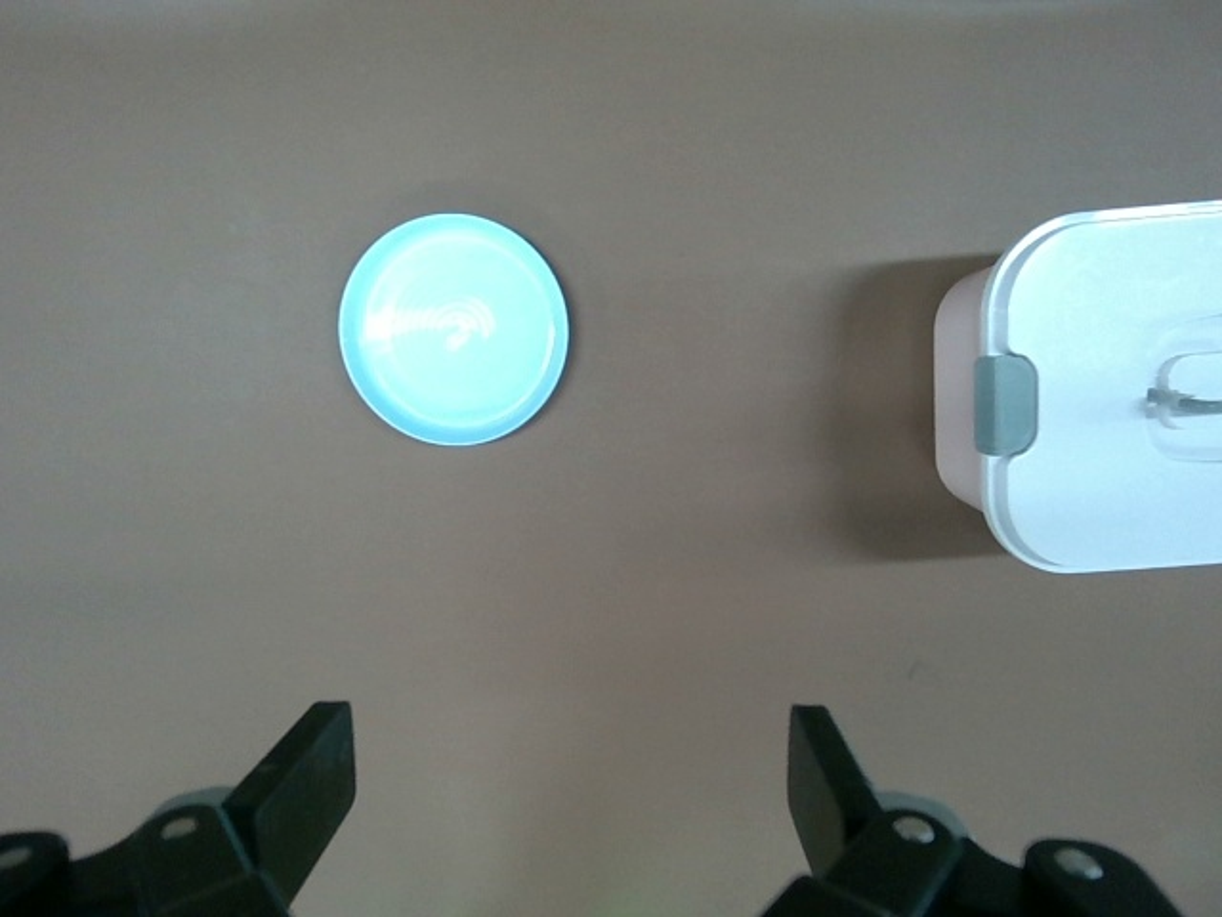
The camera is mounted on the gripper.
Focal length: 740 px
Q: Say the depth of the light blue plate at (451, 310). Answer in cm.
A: ~60.6 cm
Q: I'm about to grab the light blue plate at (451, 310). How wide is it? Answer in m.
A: ~0.184 m
